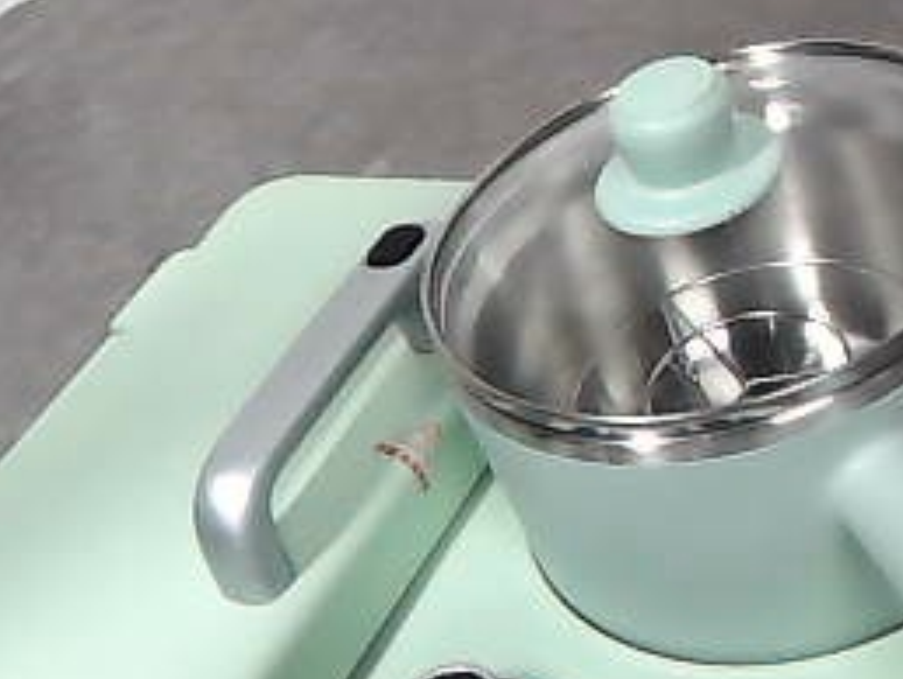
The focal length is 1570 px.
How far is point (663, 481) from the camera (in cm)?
37.9
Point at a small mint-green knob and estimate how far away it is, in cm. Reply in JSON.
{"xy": [698, 162], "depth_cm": 38.7}
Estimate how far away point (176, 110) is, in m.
0.903
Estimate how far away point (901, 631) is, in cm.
41.3
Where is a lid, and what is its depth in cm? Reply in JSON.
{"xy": [750, 236], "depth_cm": 41.9}
